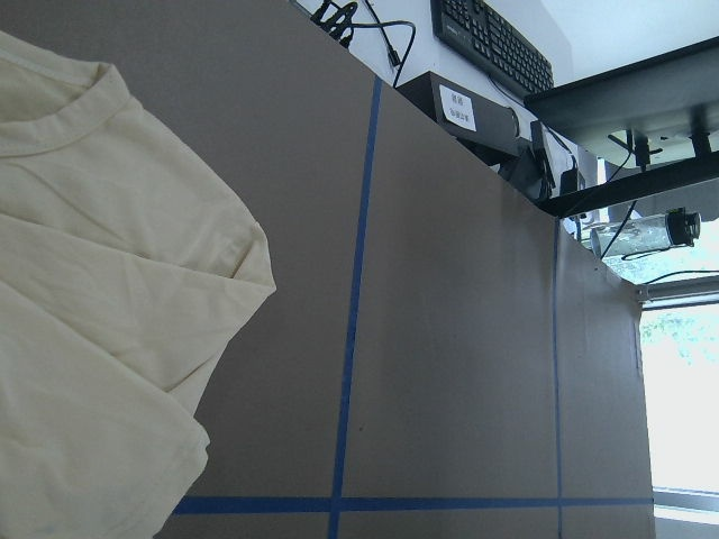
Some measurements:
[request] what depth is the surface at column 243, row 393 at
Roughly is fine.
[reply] about 35 centimetres
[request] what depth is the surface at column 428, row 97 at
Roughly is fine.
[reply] about 68 centimetres
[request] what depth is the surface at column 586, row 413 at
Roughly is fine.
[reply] about 78 centimetres
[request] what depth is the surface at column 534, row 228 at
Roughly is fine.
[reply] about 75 centimetres
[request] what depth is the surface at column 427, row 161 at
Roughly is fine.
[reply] about 57 centimetres
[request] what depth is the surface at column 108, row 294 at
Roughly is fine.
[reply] about 29 centimetres
